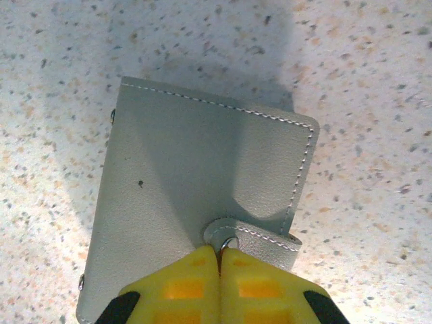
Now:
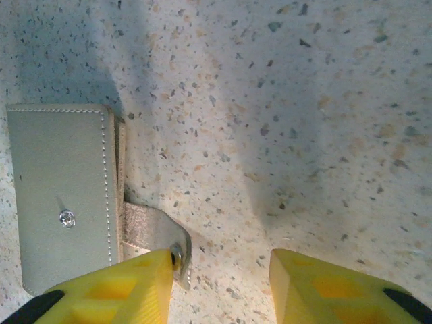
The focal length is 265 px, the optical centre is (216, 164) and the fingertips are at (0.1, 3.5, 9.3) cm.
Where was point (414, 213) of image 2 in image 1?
out of view
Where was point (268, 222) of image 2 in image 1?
[385, 268]
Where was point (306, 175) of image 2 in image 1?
out of view
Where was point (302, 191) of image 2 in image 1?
[427, 247]
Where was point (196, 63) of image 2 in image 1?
[350, 111]
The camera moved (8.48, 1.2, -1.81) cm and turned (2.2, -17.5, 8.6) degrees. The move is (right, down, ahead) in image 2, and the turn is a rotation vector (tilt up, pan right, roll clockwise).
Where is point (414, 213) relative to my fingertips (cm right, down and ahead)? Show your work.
Match in image 1: out of view, so can't triangulate
Depth by eye ≈ 7.7 cm
Right of the camera = (x - centre x) · depth / focal length = (414 - 216) · 7.7 / 265 = 5.8 cm
Down from the camera = (y - centre y) · depth / focal length = (213 - 164) · 7.7 / 265 = 1.4 cm
Offset = (right, down, depth) - fingertips = (5.8, 1.4, 7.7) - (0.1, 3.5, 9.3) = (5.7, -2.1, -1.6) cm
Would closing now pinch that exact spot? no
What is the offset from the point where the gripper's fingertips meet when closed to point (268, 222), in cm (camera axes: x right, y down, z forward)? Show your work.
Match in image 1: (385, 268)
Lens distortion: small
Corrected for the turn = (385, 268) rotated by (-2.2, 17.5, -8.6) degrees = (559, 273)
Shift in x = 559 - 268 = 291 px
Pixels from centre = 559 - 216 = 343 px
Depth = (focal length · move right - pixels from centre · move ahead) / shift = (265 · 8.48 - 343 · (-1.81)) / 291 = (2247.2 - (-620.83)) / 291 = 2868.03 / 291 = 9.9 cm
Right of the camera = (x - centre x) · depth / focal length = (268 - 216) · 9.9 / 265 = 1.9 cm
Down from the camera = (y - centre y) · depth / focal length = (222 - 164) · 9.9 / 265 = 2.2 cm
Offset = (right, down, depth) - fingertips = (1.9, 2.2, 9.9) - (0.1, 3.5, 9.3) = (1.8, -1.3, 0.6) cm
Would closing now pinch that exact spot? maybe
